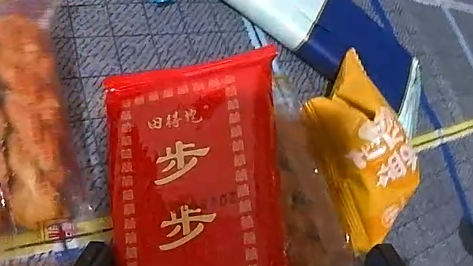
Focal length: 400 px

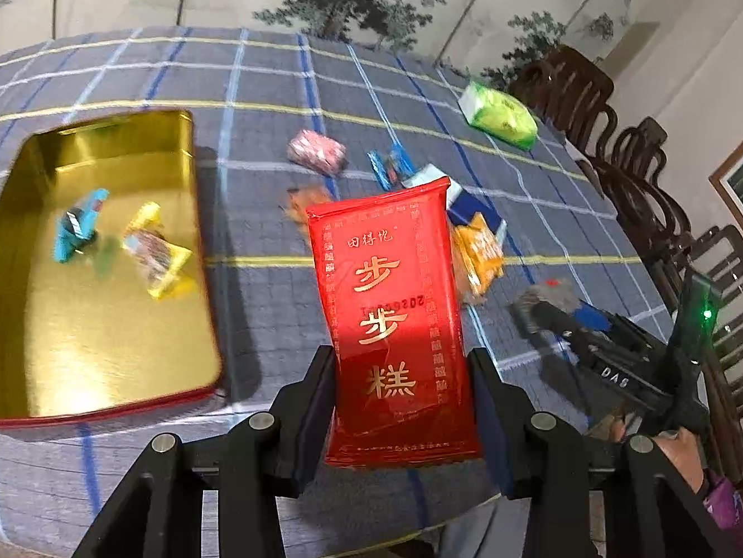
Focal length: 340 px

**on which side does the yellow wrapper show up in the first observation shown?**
Right

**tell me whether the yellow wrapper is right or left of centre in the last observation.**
Left

